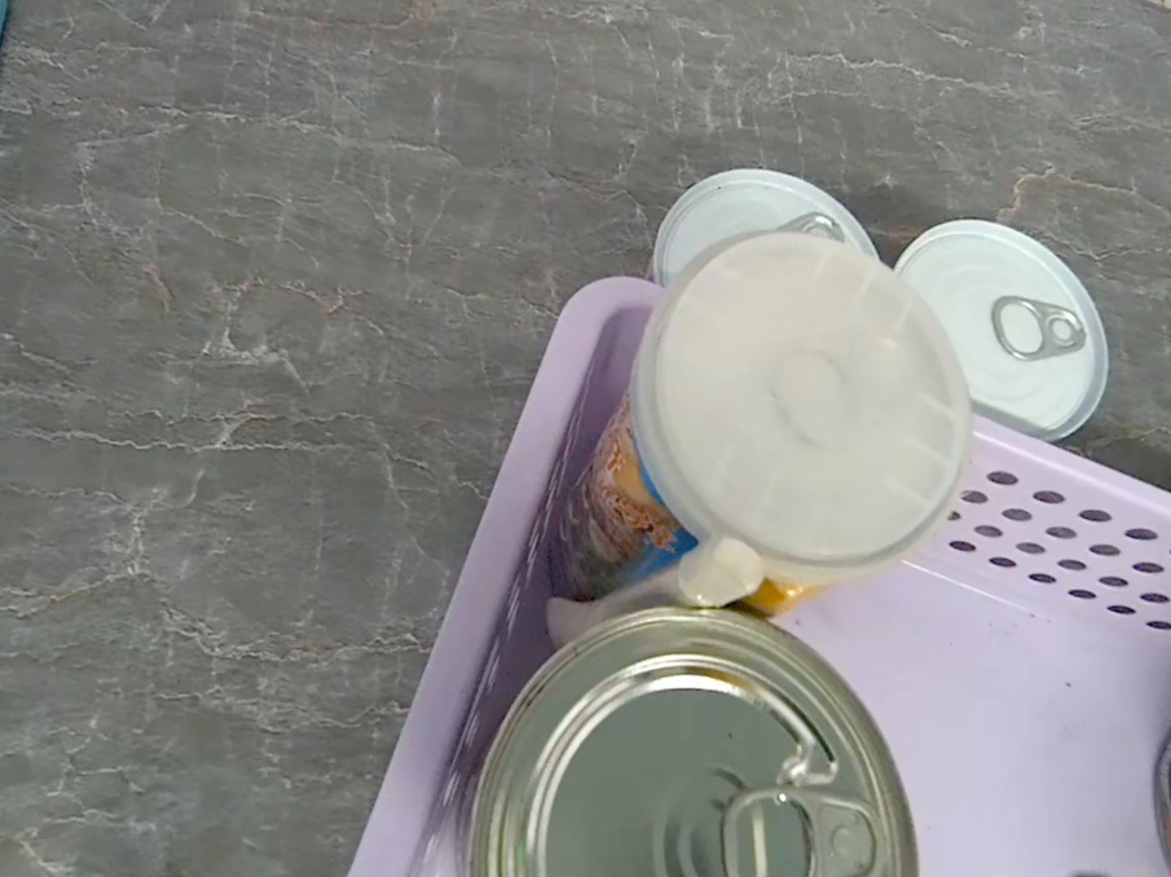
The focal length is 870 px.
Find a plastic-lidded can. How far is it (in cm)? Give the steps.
Position in the image: (801, 418)
Edge pixels: (629, 385), (933, 527)
Size in pixels = sqrt((933 - 629)^2 + (527 - 385)^2) = 336 px
Physical size ≈ 6.0 cm
Distance = focal length * physical size / size in pixels = 870 * 6.0 / 336 = 15.5 cm
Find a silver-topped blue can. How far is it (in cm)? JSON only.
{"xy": [694, 873], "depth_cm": 14.9}
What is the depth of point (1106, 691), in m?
0.306
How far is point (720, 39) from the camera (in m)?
0.383
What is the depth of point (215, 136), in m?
0.322
